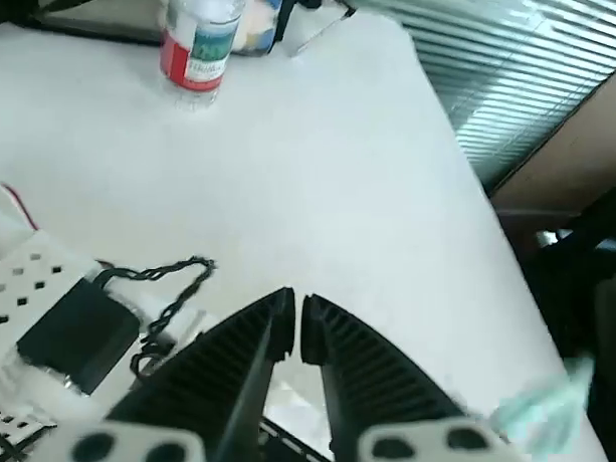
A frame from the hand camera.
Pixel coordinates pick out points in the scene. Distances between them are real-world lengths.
(1) How far is pixel (x=203, y=114) to pixel (x=112, y=26)? Use a full sentence.
Solution: From pixel (x=203, y=114) to pixel (x=112, y=26) it is 125 millimeters.
(2) Any idea how far pixel (x=49, y=48) is from pixel (x=428, y=245)? Use a full sentence.
Solution: Measured point to point, pixel (x=49, y=48) and pixel (x=428, y=245) are 441 millimeters apart.
(3) For this photo, is pixel (x=428, y=245) or pixel (x=49, y=48) closer to the camera? Use a full sentence.
Solution: Of pixel (x=428, y=245) and pixel (x=49, y=48), the shallower in depth is pixel (x=49, y=48).
(4) does the camera sit more than 800 millimeters from pixel (x=112, y=26)
Solution: no
(5) If you measured straight from pixel (x=439, y=257) to pixel (x=317, y=224) with a ruler, what would you get? Use a full sentence.
Solution: The Euclidean distance from pixel (x=439, y=257) to pixel (x=317, y=224) measures 157 millimeters.
(6) Tell me how far into the scene pixel (x=439, y=257) sits, measured from the camera. Use a full sentence.
Solution: From the viewpoint of this photo, pixel (x=439, y=257) is 525 millimeters away.
(7) How far does the camera sit from pixel (x=203, y=114)? Use a full sentence.
Solution: The photo places pixel (x=203, y=114) at a depth of 478 millimeters.
